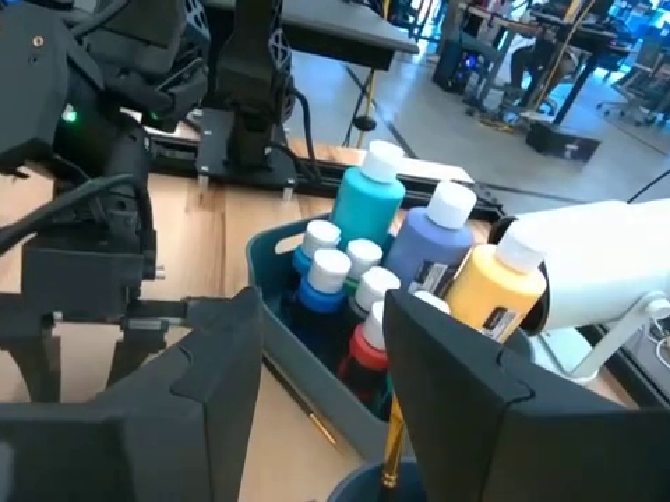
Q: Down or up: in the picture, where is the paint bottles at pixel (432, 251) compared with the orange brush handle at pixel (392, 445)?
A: Up.
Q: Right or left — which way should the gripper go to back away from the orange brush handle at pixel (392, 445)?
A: Left.
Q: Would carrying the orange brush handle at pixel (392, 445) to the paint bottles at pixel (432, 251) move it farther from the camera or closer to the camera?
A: Farther.
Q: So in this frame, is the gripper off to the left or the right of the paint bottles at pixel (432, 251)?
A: Left.
